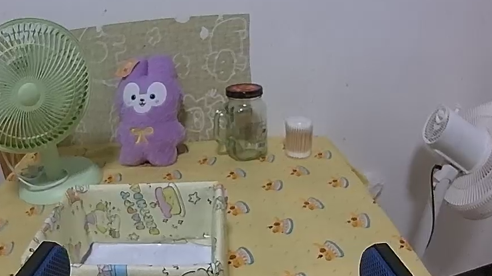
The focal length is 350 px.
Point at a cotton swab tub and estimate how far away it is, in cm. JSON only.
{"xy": [300, 137], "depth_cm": 68.0}
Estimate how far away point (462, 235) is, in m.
0.979
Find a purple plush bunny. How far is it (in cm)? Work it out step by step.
Pixel: (151, 111)
Endpoints: (150, 56), (150, 164)
Apparent size = 164 - 56 = 108 px
Physical size ≈ 22.5 cm
Depth = focal length * physical size / apparent size = 350 * 22.5 / 108 = 72.9 cm
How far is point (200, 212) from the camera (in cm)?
42.9
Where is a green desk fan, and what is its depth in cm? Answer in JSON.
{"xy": [28, 109], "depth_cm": 47.1}
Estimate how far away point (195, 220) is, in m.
0.432
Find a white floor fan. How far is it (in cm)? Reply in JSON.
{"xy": [482, 157], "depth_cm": 61.7}
